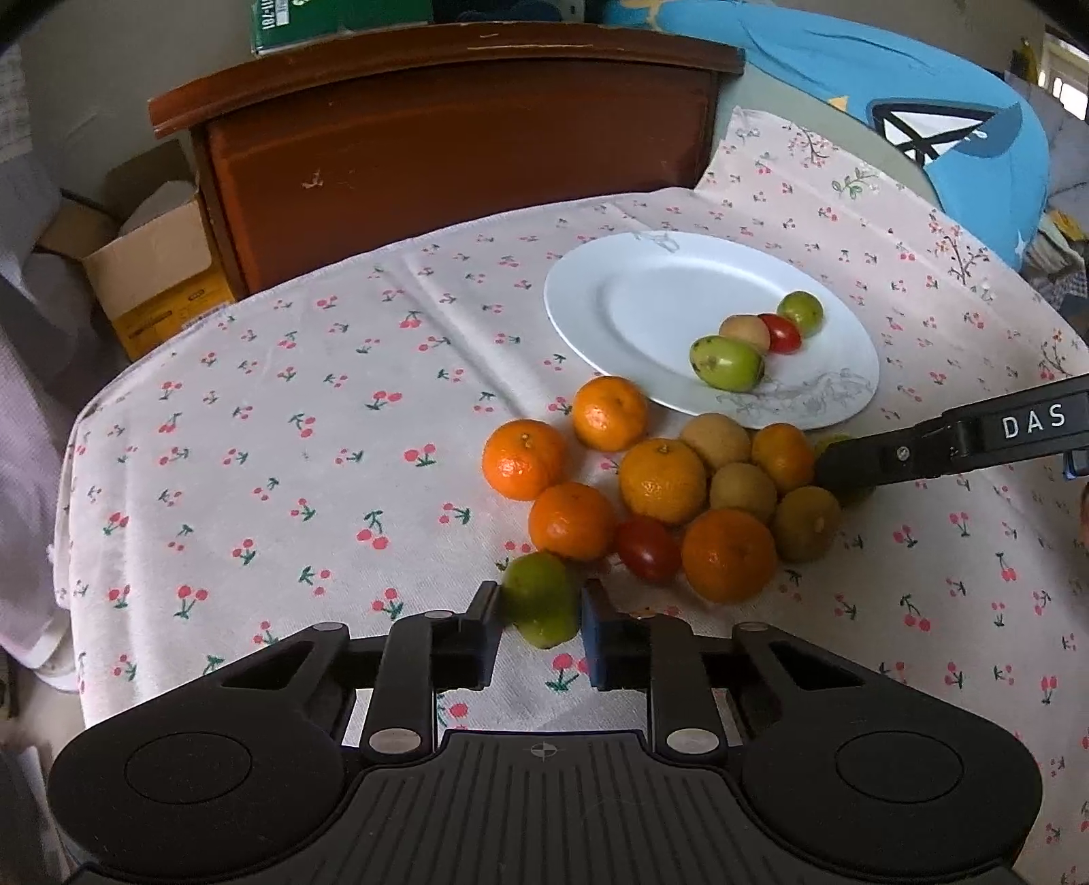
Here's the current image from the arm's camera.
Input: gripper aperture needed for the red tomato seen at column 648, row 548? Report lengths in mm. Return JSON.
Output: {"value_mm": 25}
